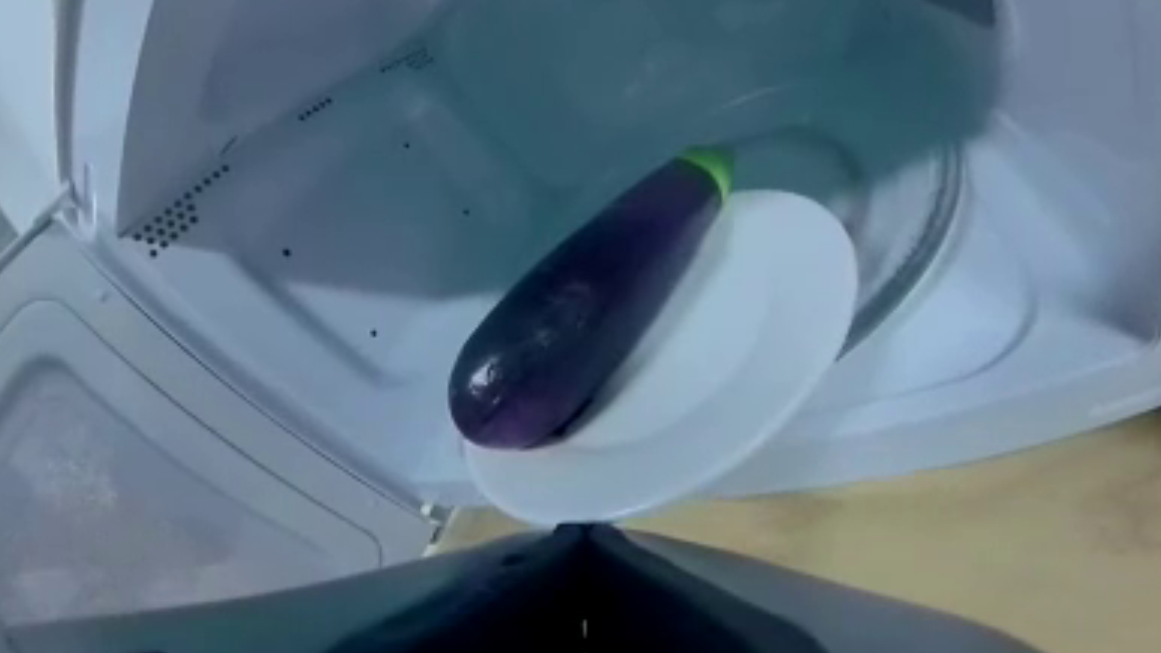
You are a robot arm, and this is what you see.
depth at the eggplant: 13.7 cm
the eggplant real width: 4.0 cm
